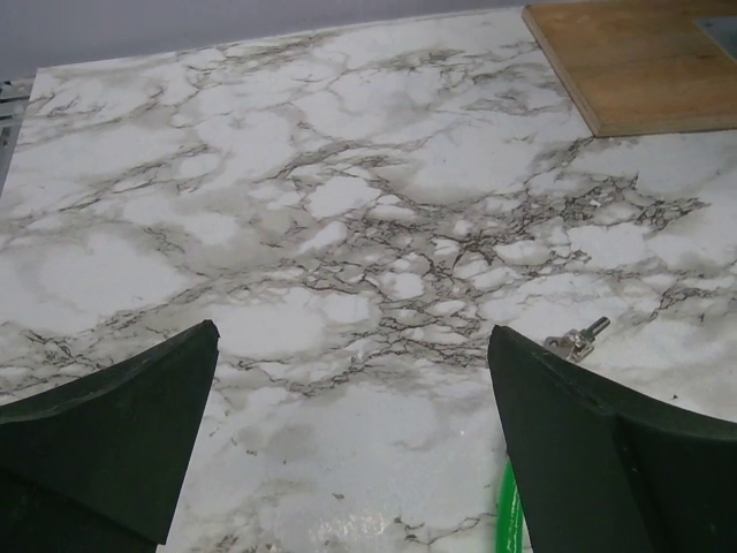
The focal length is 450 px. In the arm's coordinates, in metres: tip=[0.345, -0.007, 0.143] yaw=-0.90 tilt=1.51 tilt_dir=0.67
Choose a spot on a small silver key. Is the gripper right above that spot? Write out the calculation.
Small silver key: pixel (571, 346)
Spot straight below the gripper: (361, 450)
Gap right in the picture ≈ 0.131 m
Gap up in the picture ≈ 0.061 m
Picture right, in the arm's axes = (cos(yaw), sin(yaw)) = (cos(-0.90), sin(-0.90)) = (0.622, -0.783)
Picture up, in the arm's axes = (-sin(yaw), cos(yaw)) = (0.783, 0.622)
Move = gap right * picture right + gap up * picture up = 0.131 * (0.622, -0.783) + 0.061 * (0.783, 0.622) = (0.129, -0.065) m
Goal = tip + move = (0.345, -0.007) + (0.129, -0.065) = (0.474, -0.072) m
Distance to move = sqrt(0.129^2 + (-0.065)^2) = 0.144 m
Lined up (within 0.02 m)? 0.144 >= 0.02, so no
